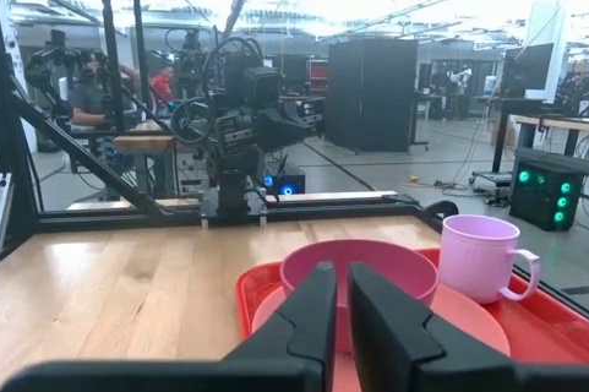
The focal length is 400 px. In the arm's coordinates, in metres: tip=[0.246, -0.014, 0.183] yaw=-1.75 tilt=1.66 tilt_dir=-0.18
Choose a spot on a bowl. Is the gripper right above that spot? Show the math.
Bowl: at (405, 267)
Where the gripper would land: below the picture
Gap right in the picture ≈ 0.096 m
Gap up in the picture ≈ 0.294 m
Picture right, in the arm's axes = (cos(yaw), sin(yaw)) = (cos(-1.75), sin(-1.75)) = (-0.178, -0.984)
Picture up, in the arm's axes = (-sin(yaw), cos(yaw)) = (0.984, -0.178)
Move = gap right * picture right + gap up * picture up = 0.096 * (-0.178, -0.984) + 0.294 * (0.984, -0.178) = (0.272, -0.147) m
Goal = tip + move = (0.246, -0.014) + (0.272, -0.147) = (0.518, -0.161) m
Length of the move = sqrt(0.272^2 + (-0.147)^2) = 0.309 m
Lined up (within 0.02 m)? 0.309 >= 0.02, so no
